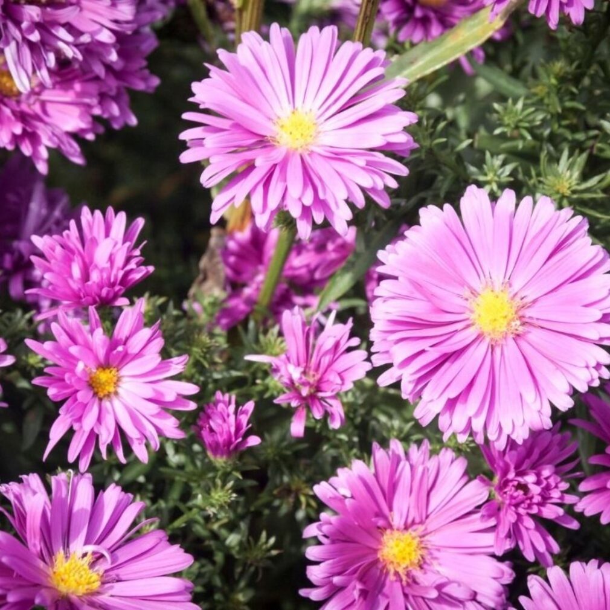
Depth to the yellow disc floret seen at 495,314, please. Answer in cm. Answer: The camera is 20.9 centimeters from the yellow disc floret seen at 495,314.
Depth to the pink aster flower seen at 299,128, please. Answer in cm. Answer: The camera is 21.5 centimeters from the pink aster flower seen at 299,128.
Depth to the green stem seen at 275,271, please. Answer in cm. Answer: The camera is 24.4 centimeters from the green stem seen at 275,271.
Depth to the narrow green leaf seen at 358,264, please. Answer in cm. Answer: The camera is 23.6 centimeters from the narrow green leaf seen at 358,264.
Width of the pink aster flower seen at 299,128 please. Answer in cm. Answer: Around 3.2 centimeters, I'd say.
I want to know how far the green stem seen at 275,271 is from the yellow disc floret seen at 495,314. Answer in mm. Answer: About 48 millimeters, straight-line.
